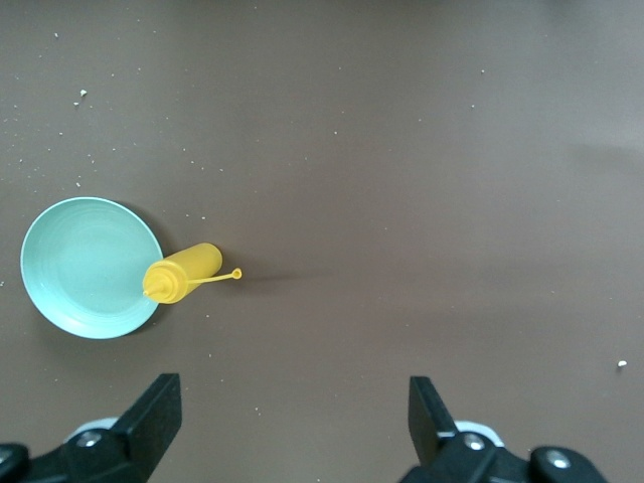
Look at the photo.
Distance of the surface at <533, 31> from the lens in cm?
=> Approx. 50.0 centimeters.
Say the depth of the surface at <299, 248>. Use cm.
=> Approx. 54.5 centimeters.
Need depth of the surface at <34, 434> from the camera. Use cm.
=> Approx. 59.3 centimeters.
Depth to the surface at <146, 171>, please. Use cm.
=> Approx. 53.1 centimeters.
how about the surface at <252, 312>, is it farther than 30 centimeters from the camera
=> Yes.
Range to the surface at <329, 197> in cm?
=> Approx. 53.4 centimeters.
From where this photo was taken, how far away is the surface at <419, 101> in cm?
=> Approx. 51.4 centimeters.
Not the pixel distance, the real one: how far is the surface at <146, 171> from the surface at <299, 248> in cm?
=> Approx. 23.4 centimeters.
